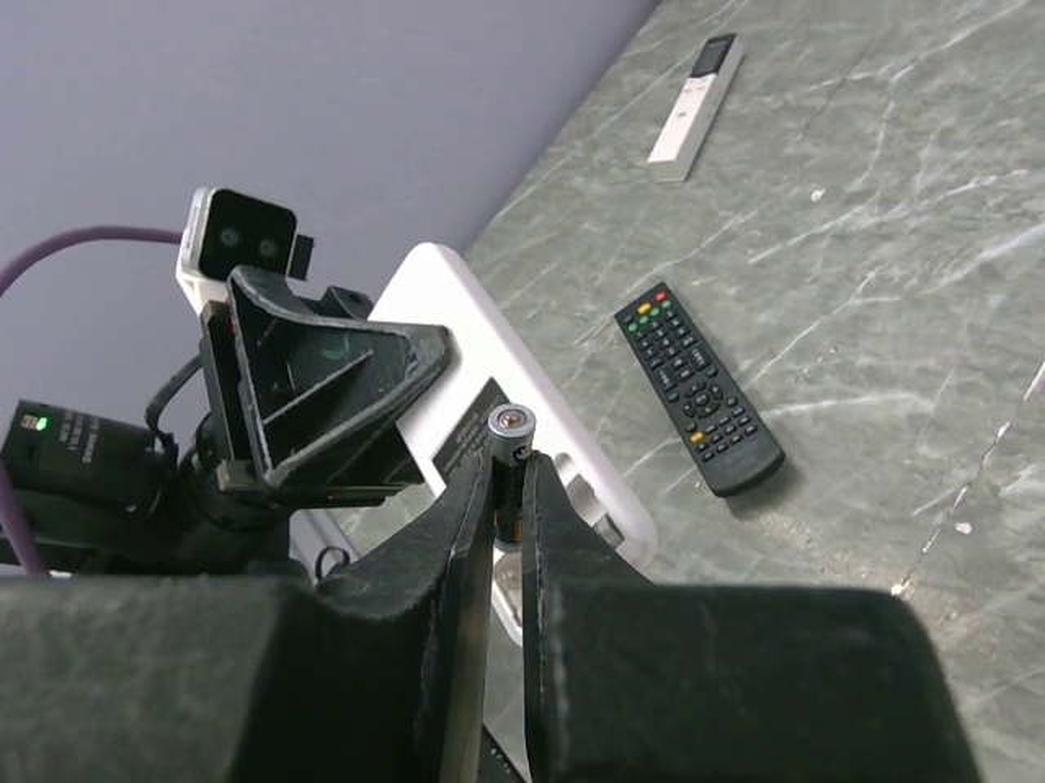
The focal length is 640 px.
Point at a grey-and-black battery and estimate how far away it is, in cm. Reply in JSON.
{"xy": [513, 423], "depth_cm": 13.8}
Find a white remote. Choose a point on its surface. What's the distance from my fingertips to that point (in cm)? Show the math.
Where the fingertips would meet: pixel (511, 467), depth ≈ 14.9 cm
White remote: pixel (673, 155), depth ≈ 54.0 cm
Forward = object depth - fingertip depth = 54.0 - 14.9 = 39.1 cm
Right of the fingertips ≈ 12.3 cm
Down from the fingertips ≈ -21.5 cm
Straight-line distance = sqrt(forward^2 + right^2 + down^2) = sqrt(39.1^2 + 12.3^2 + (-21.5)^2) = 46.3 cm
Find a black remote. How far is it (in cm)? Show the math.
Position in the image: (730, 444)
Edges: (669, 410), (727, 371)
Size in pixels = sqrt((727 - 669)^2 + (410 - 371)^2) = 70 px
Actual size ≈ 4.4 cm
Distance = focal length * actual size / size in pixels = 640 * 4.4 / 70 = 40.2 cm
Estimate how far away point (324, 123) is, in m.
0.59
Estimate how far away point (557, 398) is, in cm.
18.5
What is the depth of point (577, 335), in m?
0.53
